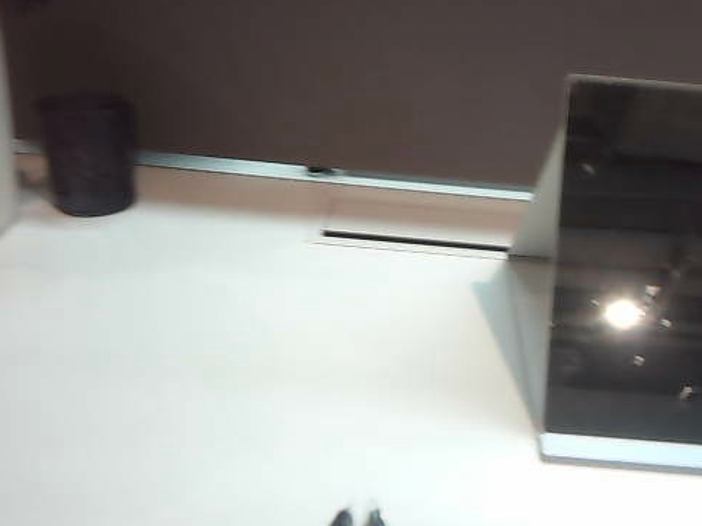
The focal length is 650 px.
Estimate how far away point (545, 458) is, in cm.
39.0
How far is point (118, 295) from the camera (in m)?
0.494
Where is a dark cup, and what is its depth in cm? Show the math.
Pixel: (89, 156)
Edges: (83, 93), (97, 215)
Apparent span = √((97 - 83)² + (215 - 93)²) = 123 px
Real span ≈ 11.1 cm
Distance = focal length × real span / apparent span = 650 × 11.1 / 123 = 58.7 cm
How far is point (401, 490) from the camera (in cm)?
35.7
